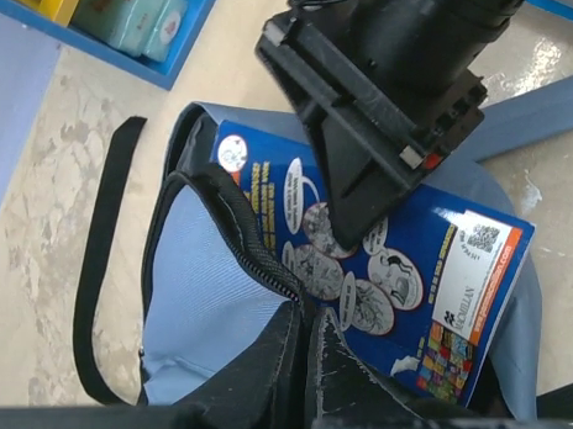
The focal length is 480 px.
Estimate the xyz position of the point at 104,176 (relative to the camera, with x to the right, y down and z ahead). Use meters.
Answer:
(-0.200, -0.041, 0.554)

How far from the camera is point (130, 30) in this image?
48.1 cm

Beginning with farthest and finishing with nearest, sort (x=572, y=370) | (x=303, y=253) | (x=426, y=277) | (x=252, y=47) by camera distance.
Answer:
(x=252, y=47) > (x=572, y=370) > (x=303, y=253) > (x=426, y=277)

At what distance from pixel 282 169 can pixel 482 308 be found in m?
0.14

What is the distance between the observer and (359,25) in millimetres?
203

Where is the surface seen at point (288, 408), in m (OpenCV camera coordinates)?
(0.000, 0.032, 0.077)

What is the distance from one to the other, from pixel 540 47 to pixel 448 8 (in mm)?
240

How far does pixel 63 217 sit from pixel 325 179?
0.44 metres

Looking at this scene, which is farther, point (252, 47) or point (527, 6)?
point (252, 47)

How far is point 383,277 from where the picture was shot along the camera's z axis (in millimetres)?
267

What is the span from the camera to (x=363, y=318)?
281mm

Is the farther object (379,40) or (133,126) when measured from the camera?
(133,126)

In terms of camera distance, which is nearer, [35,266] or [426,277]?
[426,277]

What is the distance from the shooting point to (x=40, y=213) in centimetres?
61.7

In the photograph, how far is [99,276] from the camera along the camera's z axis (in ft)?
1.83

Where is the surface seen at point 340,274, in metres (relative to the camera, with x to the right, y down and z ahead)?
(0.032, 0.036, 0.285)

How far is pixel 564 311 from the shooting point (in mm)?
338

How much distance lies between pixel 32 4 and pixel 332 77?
1.044 ft

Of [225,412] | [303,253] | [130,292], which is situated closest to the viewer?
[225,412]

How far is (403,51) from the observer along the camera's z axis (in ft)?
0.64

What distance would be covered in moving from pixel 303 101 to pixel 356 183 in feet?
0.16

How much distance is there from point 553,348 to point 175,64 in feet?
1.47

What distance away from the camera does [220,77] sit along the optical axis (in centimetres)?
50.6
